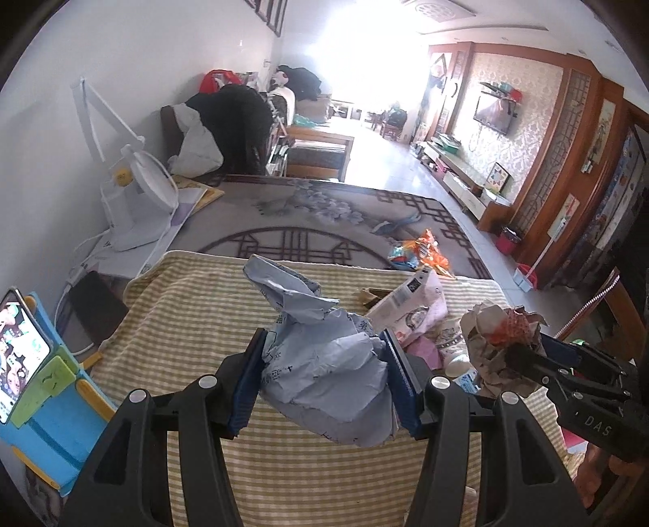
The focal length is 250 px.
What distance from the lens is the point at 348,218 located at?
0.548 meters

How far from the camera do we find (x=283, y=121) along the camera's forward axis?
64.61 inches

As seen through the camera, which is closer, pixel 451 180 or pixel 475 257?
pixel 475 257

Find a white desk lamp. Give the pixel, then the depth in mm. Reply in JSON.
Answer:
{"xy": [134, 202], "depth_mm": 363}

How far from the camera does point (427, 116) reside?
3702 millimetres

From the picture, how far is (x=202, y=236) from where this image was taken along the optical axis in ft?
1.419

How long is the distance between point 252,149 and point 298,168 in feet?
4.160

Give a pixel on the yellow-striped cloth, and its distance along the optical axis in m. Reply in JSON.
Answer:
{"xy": [194, 324], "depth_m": 0.305}

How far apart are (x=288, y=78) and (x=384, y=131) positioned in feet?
8.135

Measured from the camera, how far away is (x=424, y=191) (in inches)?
105.58

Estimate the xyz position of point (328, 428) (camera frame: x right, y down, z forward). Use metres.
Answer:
(0.002, 0.060, 0.083)

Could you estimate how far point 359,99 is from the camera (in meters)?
4.060

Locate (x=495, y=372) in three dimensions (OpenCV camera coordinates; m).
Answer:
(0.130, 0.075, 0.146)

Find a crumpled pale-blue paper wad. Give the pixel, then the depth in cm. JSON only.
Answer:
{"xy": [320, 365], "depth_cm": 8.6}

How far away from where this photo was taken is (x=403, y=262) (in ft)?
1.445

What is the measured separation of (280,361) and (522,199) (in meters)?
2.868

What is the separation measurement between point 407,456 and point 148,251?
516mm

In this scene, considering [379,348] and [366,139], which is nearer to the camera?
[379,348]

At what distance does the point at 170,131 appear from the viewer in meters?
0.556

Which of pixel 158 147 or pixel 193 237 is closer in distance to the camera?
pixel 193 237

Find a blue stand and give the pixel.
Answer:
[66,427]
